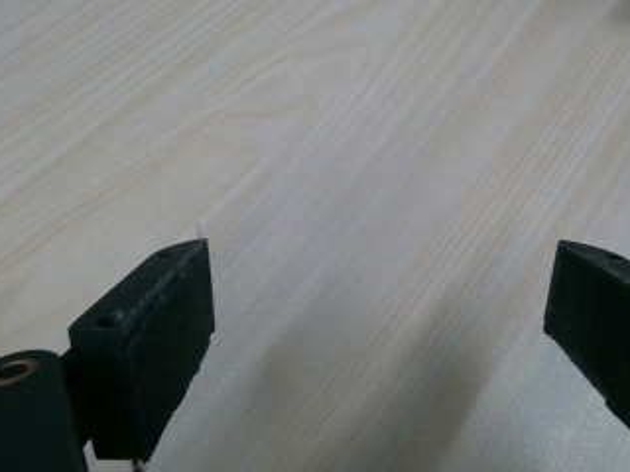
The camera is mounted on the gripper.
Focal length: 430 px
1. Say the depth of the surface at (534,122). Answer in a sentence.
Its depth is about 153 mm.
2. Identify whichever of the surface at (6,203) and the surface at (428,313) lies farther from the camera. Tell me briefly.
The surface at (6,203), I'd say.
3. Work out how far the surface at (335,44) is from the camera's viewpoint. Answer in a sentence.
That's 178 mm.
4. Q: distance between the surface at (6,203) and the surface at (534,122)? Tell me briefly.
194 mm or so.
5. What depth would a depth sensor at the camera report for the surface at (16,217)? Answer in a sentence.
The depth is 156 mm.
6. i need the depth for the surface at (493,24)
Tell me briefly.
Estimated at 176 mm.
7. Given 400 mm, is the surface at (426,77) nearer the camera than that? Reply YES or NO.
YES
